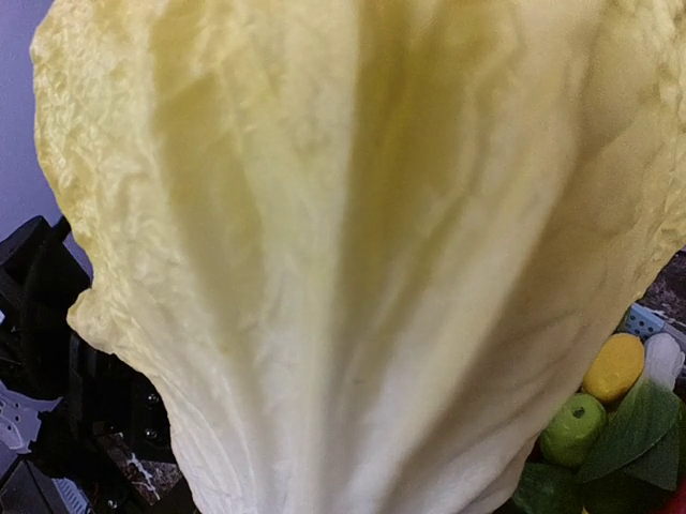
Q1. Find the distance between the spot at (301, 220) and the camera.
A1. It's about 4.6 centimeters away.

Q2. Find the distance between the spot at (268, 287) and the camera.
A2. It's about 4.9 centimeters away.

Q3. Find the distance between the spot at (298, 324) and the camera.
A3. It's about 4.9 centimeters away.

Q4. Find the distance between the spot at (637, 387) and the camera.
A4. It's about 25.6 centimeters away.

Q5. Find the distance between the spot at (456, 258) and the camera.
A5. It's about 4.6 centimeters away.

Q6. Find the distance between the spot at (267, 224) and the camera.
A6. It's about 4.7 centimeters away.

